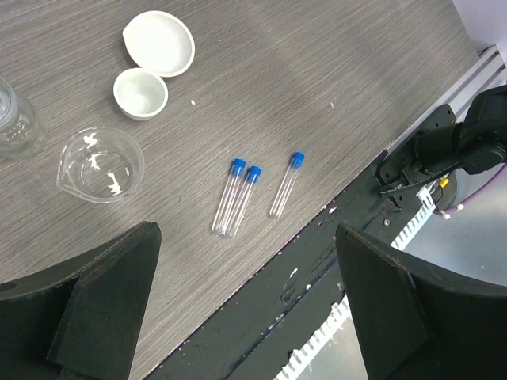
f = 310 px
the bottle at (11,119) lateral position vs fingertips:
left: 14.7 centimeters
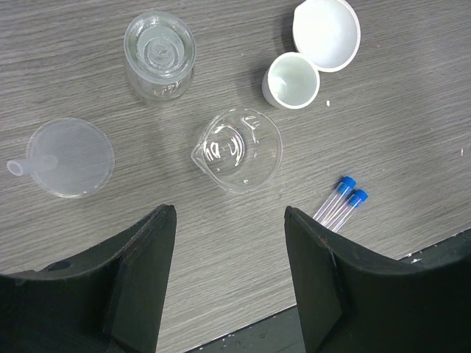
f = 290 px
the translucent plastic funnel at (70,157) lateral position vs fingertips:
left: 12.8 centimeters
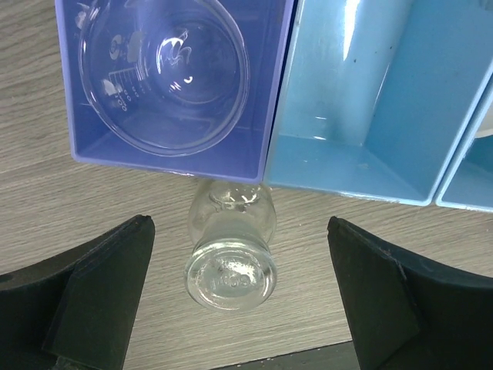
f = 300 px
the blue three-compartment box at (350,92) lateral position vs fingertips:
right: 6.4 centimeters
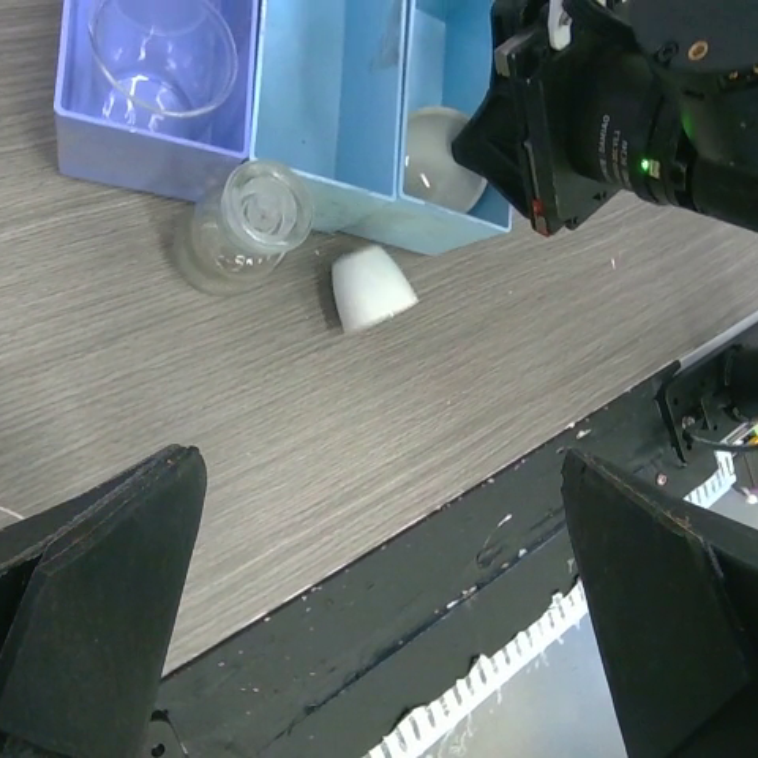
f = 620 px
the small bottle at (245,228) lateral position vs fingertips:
left: 5.6 centimeters
